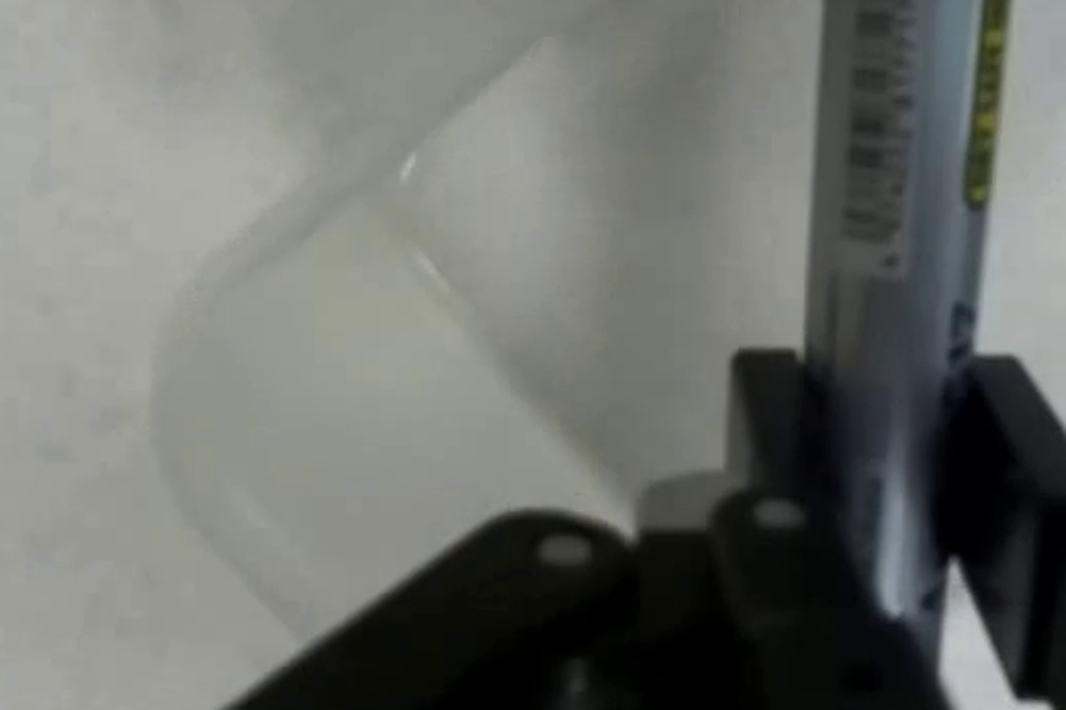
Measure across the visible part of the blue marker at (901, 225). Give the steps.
Real size: about 1.7 cm
Endpoints: (811, 217), (984, 234)
Apparent size = sqrt((984 - 811)^2 + (234 - 217)^2) = 174 px
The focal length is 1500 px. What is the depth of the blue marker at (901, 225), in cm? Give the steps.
Depth = focal length * real size / apparent size = 1500 * 1.7 / 174 = 14.7 cm
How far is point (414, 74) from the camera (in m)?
0.202
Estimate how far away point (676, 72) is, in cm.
20.0
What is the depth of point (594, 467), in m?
0.221
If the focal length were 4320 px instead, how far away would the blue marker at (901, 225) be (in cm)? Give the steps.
Depth = focal length * real size / apparent size = 4320 * 1.7 / 174 = 42.2 cm
